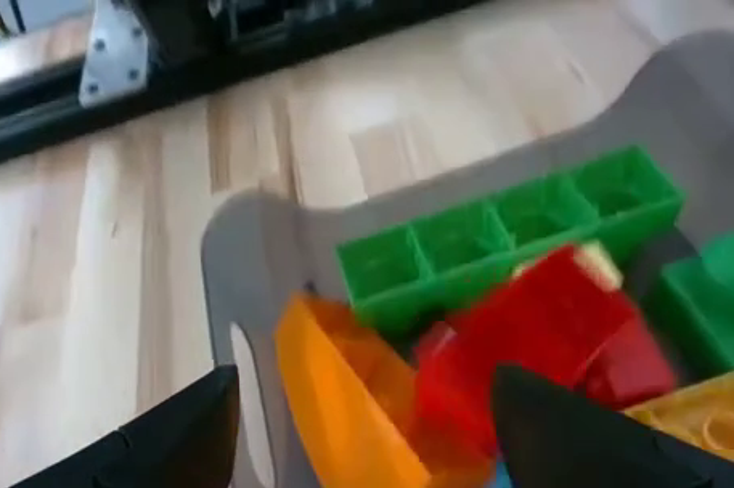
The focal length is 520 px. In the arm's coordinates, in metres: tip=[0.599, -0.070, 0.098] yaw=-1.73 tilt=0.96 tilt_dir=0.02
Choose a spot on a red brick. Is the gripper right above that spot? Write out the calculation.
Red brick: pixel (550, 328)
Where the gripper would land: (397, 449)
Offset right in the image ≈ 0.048 m
Offset up in the image ≈ 0.031 m
Image right, in the arm's axes = (cos(yaw), sin(yaw)) = (cos(-1.73), sin(-1.73)) = (-0.159, -0.987)
Image up, in the arm's axes = (-sin(yaw), cos(yaw)) = (0.987, -0.159)
Move = offset right × image right + offset up × image up = 0.048 × (-0.159, -0.987) + 0.031 × (0.987, -0.159) = (0.023, -0.052) m
New position = tip + move = (0.599, -0.070) + (0.023, -0.052) = (0.622, -0.122) m
Distance to move = √(0.023² + (-0.052)²) = 0.057 m
Lined up (within 0.02 m)? 0.057 ≥ 0.02, so no
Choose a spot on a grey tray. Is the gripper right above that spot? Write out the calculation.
Grey tray: pixel (224, 256)
Where the gripper would land: (397, 449)
Offset right in the image ≈ -0.051 m
Offset up in the image ≈ 0.064 m
Image right, in the arm's axes = (cos(yaw), sin(yaw)) = (cos(-1.73), sin(-1.73)) = (-0.159, -0.987)
Image up, in the arm's axes = (-sin(yaw), cos(yaw)) = (0.987, -0.159)
Move = offset right × image right + offset up × image up = -0.051 × (-0.159, -0.987) + 0.064 × (0.987, -0.159) = (0.071, 0.040) m
New position = tip + move = (0.599, -0.070) + (0.071, 0.040) = (0.670, -0.030) m
Distance to move = √(0.071² + 0.040²) = 0.081 m
Lined up (within 0.02 m)? 0.081 ≥ 0.02, so no
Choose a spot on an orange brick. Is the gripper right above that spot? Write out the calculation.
Orange brick: pixel (355, 426)
Where the gripper would land: (397, 449)
Offset right in the image ≈ -0.013 m
Offset up in the image ≈ 0.010 m
Image right, in the arm's axes = (cos(yaw), sin(yaw)) = (cos(-1.73), sin(-1.73)) = (-0.159, -0.987)
Image up, in the arm's axes = (-sin(yaw), cos(yaw)) = (0.987, -0.159)
Move = offset right × image right + offset up × image up = -0.013 × (-0.159, -0.987) + 0.010 × (0.987, -0.159) = (0.012, 0.011) m
New position = tip + move = (0.599, -0.070) + (0.012, 0.011) = (0.611, -0.059) m
Distance to move = √(0.012² + 0.011²) = 0.016 m
Lined up (within 0.02 m)? 0.016 < 0.02, so yes
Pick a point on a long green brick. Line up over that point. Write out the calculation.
Long green brick: pixel (508, 233)
Where the gripper would land: (397, 449)
Offset right in the image ≈ 0.047 m
Offset up in the image ≈ 0.081 m
Image right, in the arm's axes = (cos(yaw), sin(yaw)) = (cos(-1.73), sin(-1.73)) = (-0.159, -0.987)
Image up, in the arm's axes = (-sin(yaw), cos(yaw)) = (0.987, -0.159)
Move = offset right × image right + offset up × image up = 0.047 × (-0.159, -0.987) + 0.081 × (0.987, -0.159) = (0.072, -0.059) m
New position = tip + move = (0.599, -0.070) + (0.072, -0.059) = (0.671, -0.129) m
Distance to move = √(0.072² + (-0.059)²) = 0.093 m
Lined up to begin with (within 0.02 m)? 0.093 ≥ 0.02, so no
